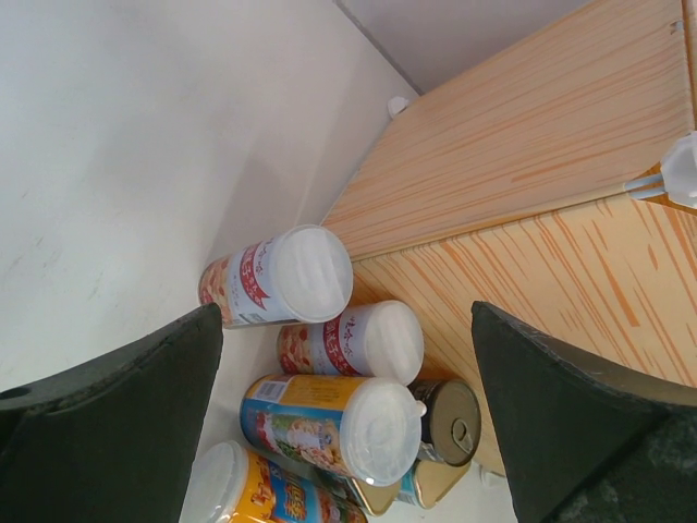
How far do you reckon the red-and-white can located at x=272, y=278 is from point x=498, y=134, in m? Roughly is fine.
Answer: It's about 0.20 m.
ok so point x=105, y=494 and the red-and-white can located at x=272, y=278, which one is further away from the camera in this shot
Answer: It would be the red-and-white can located at x=272, y=278.
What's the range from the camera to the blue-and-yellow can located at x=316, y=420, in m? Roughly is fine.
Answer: I'd say 0.28 m.
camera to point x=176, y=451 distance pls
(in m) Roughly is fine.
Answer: Depth: 0.11 m.
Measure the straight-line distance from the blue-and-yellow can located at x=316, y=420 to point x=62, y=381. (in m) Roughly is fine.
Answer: About 0.22 m.
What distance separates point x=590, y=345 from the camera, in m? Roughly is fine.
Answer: 0.29 m.
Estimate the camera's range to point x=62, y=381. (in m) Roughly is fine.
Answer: Around 0.08 m.
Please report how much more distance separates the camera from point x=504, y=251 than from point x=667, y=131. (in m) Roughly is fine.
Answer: It's 0.05 m deeper.
